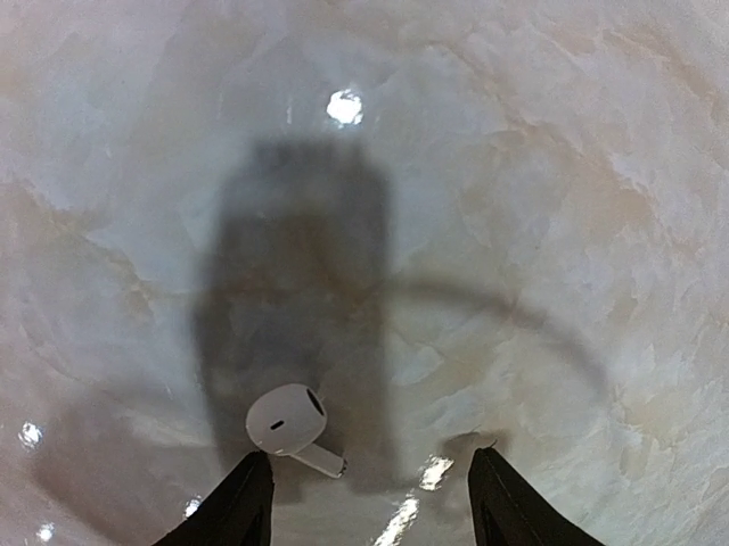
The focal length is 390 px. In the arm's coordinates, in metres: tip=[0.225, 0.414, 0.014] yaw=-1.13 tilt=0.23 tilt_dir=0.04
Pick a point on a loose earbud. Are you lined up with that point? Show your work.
Loose earbud: pixel (287, 421)
Going straight down, the gripper lands at: (369, 461)
Offset right in the image ~ -0.020 m
Offset up in the image ~ 0.018 m
Image right, in the arm's axes = (cos(yaw), sin(yaw)) = (cos(-1.13), sin(-1.13)) = (0.427, -0.904)
Image up, in the arm's axes = (-sin(yaw), cos(yaw)) = (0.904, 0.427)
Move = offset right * image right + offset up * image up = -0.020 * (0.427, -0.904) + 0.018 * (0.904, 0.427) = (0.008, 0.026) m
Target = tip + move = (0.225, 0.414) + (0.008, 0.026) = (0.233, 0.440) m
Distance to move = sqrt(0.008**2 + 0.026**2) = 0.027 m
Lined up (within 0.02 m)? 0.027 >= 0.02, so no
